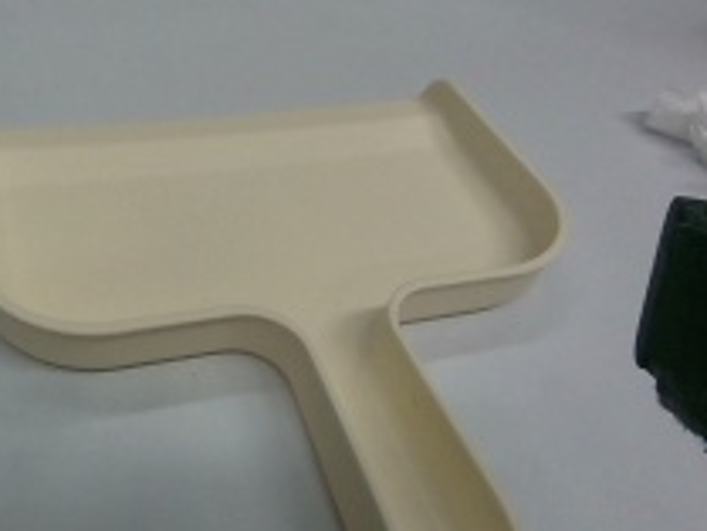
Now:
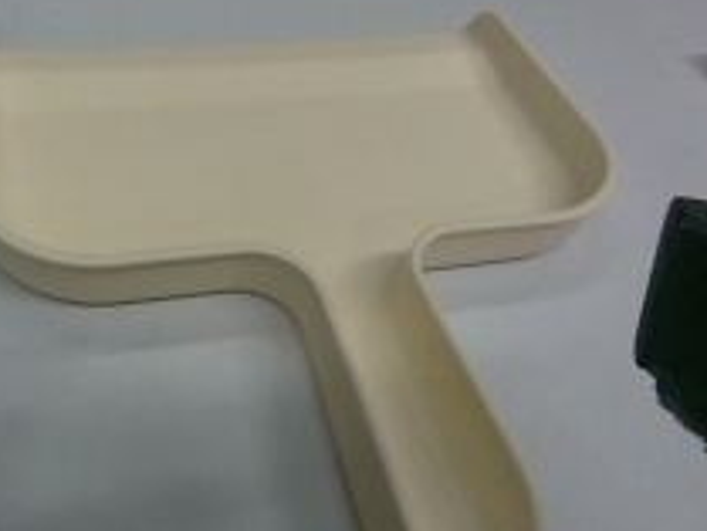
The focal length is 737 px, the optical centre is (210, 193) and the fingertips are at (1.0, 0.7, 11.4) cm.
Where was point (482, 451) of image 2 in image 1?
[465, 490]
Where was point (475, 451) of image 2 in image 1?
[459, 491]
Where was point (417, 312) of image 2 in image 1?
[397, 363]
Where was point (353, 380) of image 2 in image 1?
[343, 428]
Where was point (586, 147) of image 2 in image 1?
[538, 202]
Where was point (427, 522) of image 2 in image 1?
out of view
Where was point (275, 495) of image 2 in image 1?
out of view
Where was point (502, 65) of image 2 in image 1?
[457, 129]
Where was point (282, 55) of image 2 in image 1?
[255, 126]
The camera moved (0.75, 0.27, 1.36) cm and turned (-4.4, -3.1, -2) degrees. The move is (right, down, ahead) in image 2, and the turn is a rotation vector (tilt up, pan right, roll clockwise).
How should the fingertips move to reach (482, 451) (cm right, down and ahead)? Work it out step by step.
Match in image 1: (465, 490)
Lens distortion: small, but the shift is too small to rely on once the turn is undone
Depth by eye ≈ 14.6 cm
Right of the camera = (x - centre x) * depth / focal length = (482 - 210) * 14.6 / 737 = 5.4 cm
Down from the camera = (y - centre y) * depth / focal length = (451 - 193) * 14.6 / 737 = 5.1 cm
From the fingertips = (right, down, depth) - fingertips = (5.4, 5.1, 14.6) - (1.0, 0.7, 11.4) = (4.4, 4.4, 3.2) cm
Between the fingers? no
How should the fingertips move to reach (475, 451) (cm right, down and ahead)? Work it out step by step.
Match in image 1: (459, 491)
Lens distortion: small, but the shift is too small to rely on once the turn is undone
Depth by eye ≈ 14.7 cm
Right of the camera = (x - centre x) * depth / focal length = (475 - 210) * 14.7 / 737 = 5.3 cm
Down from the camera = (y - centre y) * depth / focal length = (451 - 193) * 14.7 / 737 = 5.1 cm
From the fingertips = (right, down, depth) - fingertips = (5.3, 5.1, 14.7) - (1.0, 0.7, 11.4) = (4.3, 4.4, 3.3) cm
Between the fingers? no
